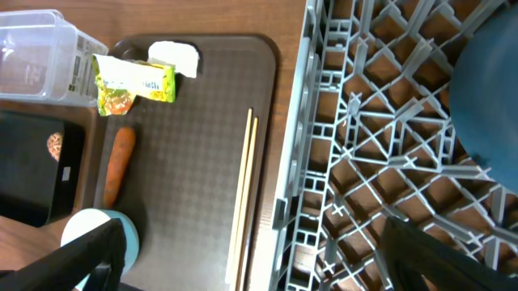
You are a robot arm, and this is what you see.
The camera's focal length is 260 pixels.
Question for the scene: gripper goes 100 millimetres ahead in its facing direction — is the carrot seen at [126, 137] still beyond it? Yes.
so is the carrot left of the tool tip or what Yes.
